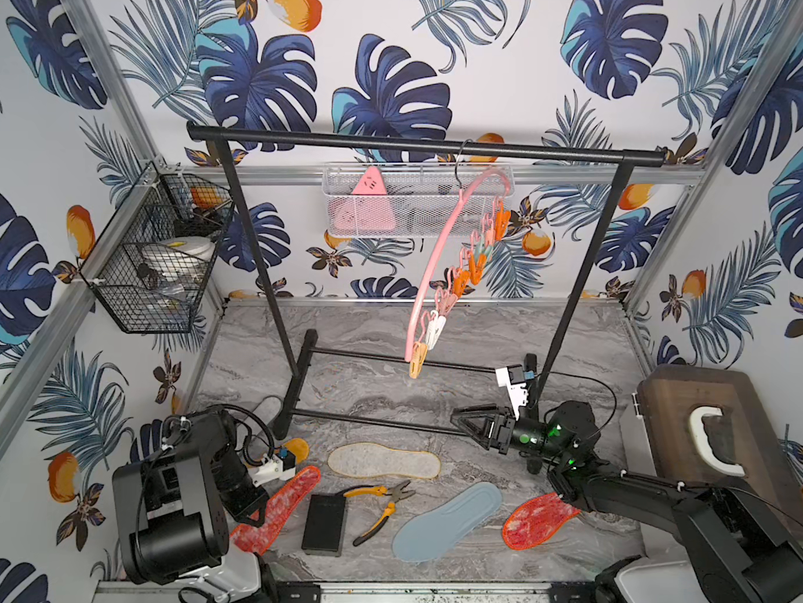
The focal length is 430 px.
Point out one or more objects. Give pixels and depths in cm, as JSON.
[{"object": "beige yellow-edged insole", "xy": [355, 460], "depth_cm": 93.0}, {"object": "black wire basket", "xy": [147, 264], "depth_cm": 85.5}, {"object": "pink triangle item", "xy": [364, 210], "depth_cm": 89.7}, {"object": "white bowl in basket", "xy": [182, 259], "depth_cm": 81.3}, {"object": "small black box", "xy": [322, 534], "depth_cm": 80.8}, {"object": "yellow handled pliers", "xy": [398, 491], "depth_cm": 88.4}]
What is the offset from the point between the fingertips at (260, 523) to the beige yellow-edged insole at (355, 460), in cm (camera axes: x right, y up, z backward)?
17.6, 9.9, -9.0
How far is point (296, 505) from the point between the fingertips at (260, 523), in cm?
7.5
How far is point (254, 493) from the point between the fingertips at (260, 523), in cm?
10.3
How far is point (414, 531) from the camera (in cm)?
84.8
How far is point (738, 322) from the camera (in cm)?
87.2
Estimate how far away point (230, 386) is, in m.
1.061
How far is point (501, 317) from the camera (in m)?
1.211
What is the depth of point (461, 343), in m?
1.153
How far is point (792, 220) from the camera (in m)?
0.749
